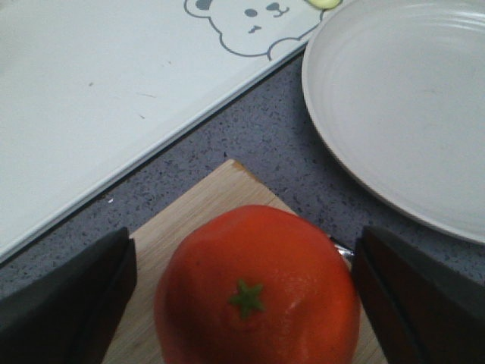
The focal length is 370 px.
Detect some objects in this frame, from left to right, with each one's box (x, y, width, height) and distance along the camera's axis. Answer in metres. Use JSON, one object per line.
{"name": "white tray", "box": [0, 0, 323, 261], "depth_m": 0.239}
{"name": "wooden cutting board", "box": [103, 160, 283, 204], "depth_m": 0.188}
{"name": "white plate", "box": [302, 0, 183, 243], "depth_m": 0.240}

